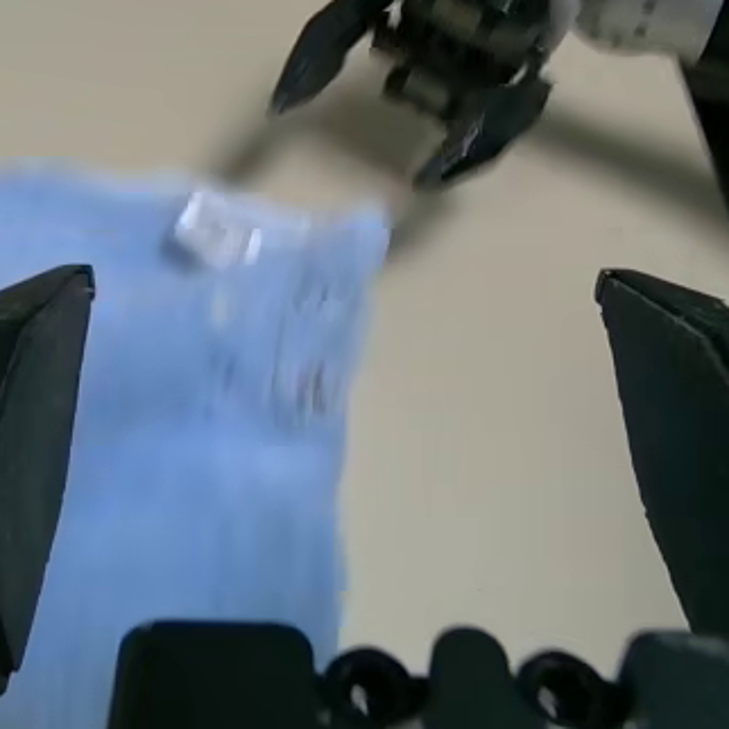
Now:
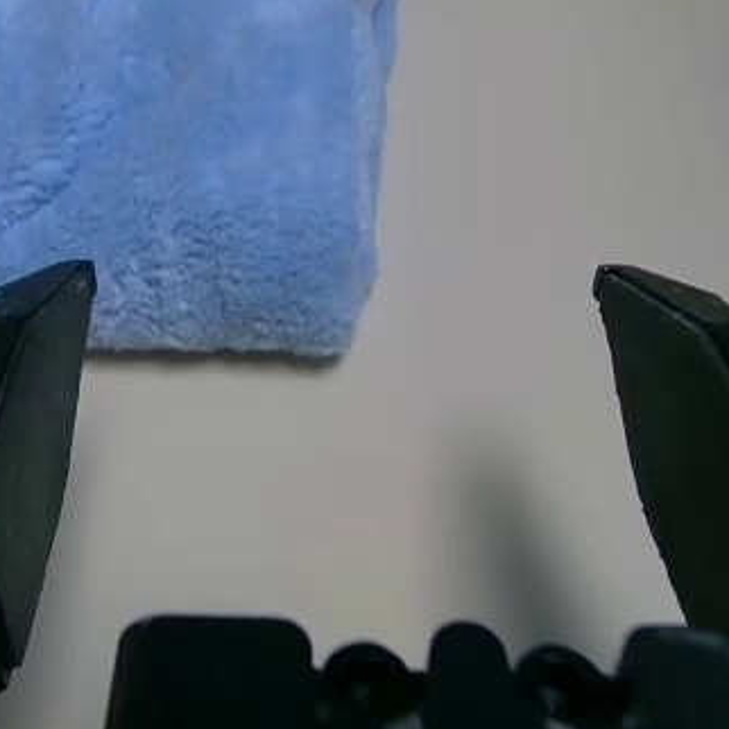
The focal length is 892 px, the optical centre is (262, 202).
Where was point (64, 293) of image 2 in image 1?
on the gripper
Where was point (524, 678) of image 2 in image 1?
on the gripper
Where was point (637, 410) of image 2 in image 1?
on the gripper
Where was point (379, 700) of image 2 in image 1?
on the gripper
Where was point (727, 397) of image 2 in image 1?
on the gripper
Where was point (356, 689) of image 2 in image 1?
on the gripper
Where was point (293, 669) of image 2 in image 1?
on the gripper
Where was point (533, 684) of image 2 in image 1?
on the gripper
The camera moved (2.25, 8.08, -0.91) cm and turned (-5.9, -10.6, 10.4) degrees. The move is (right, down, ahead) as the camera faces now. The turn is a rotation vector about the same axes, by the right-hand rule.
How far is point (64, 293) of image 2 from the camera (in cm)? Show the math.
Match in image 1: it moves with the camera, so can't triangulate
Depth ≈ 10.8 cm
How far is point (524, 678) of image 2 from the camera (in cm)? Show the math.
Match in image 1: it moves with the camera, so can't triangulate
Depth ≈ 6.3 cm
